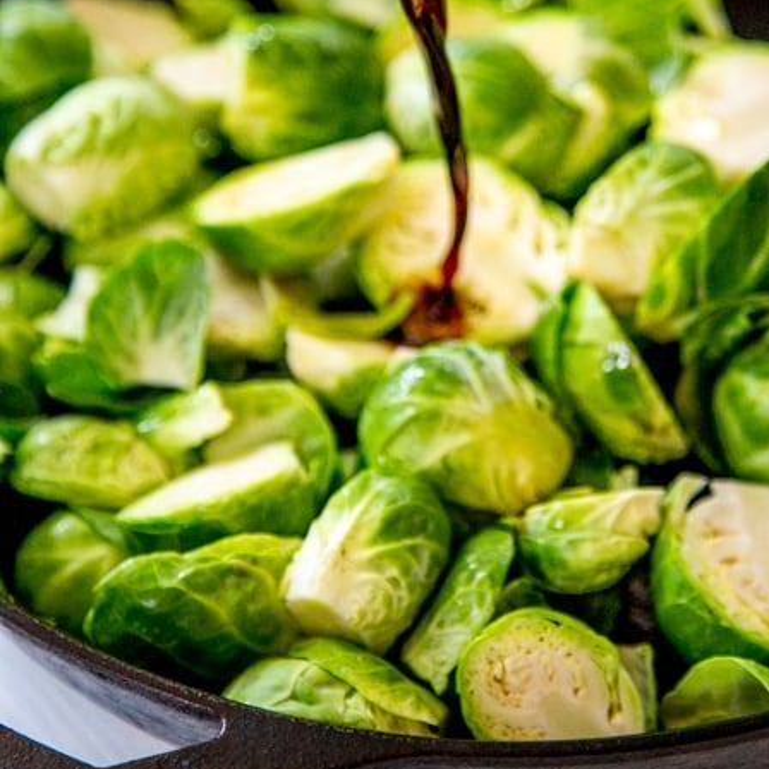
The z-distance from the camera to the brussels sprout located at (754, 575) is 41.2 centimeters.
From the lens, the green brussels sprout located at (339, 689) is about 39.2 centimeters away.
